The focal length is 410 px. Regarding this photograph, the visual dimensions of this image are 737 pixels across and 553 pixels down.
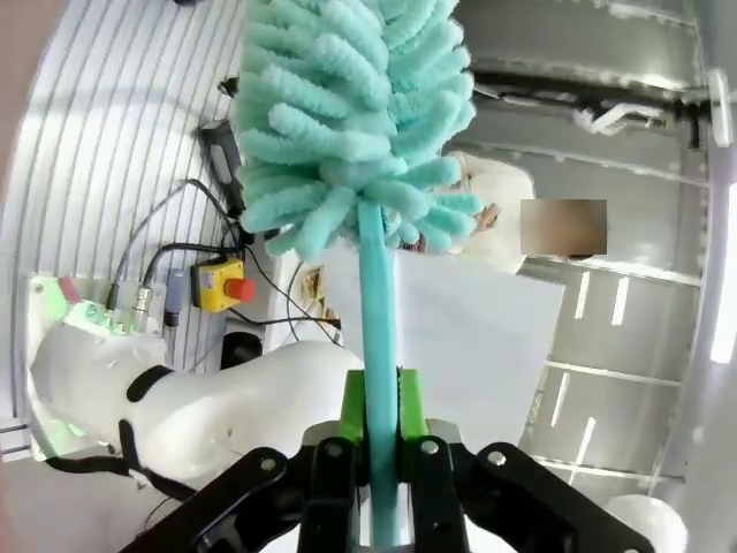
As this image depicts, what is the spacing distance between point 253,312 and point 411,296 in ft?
0.83

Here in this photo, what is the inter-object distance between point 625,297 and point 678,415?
2.510ft

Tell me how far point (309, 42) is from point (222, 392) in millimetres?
241

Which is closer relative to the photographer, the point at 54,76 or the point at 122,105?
the point at 54,76

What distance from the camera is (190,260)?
0.49m

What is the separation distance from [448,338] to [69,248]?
1.513ft

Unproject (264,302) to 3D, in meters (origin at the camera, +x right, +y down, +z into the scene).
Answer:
(-0.178, 0.011, 0.642)

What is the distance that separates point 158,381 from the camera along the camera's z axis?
28.5 cm

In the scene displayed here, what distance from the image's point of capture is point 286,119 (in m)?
0.11

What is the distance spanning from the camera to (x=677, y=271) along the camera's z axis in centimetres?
188.1

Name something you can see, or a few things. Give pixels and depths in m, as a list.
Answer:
- duster handle [378,334]: 0.120 m

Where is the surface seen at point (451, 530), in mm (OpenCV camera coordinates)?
(15, 48, 74)

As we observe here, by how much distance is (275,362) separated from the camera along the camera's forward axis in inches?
11.79

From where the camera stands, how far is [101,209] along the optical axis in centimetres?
35.0

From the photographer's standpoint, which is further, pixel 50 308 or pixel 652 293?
pixel 652 293

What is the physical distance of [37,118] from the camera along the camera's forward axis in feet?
0.80

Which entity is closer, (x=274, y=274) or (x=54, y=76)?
(x=54, y=76)

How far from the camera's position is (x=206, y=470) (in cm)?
27.3
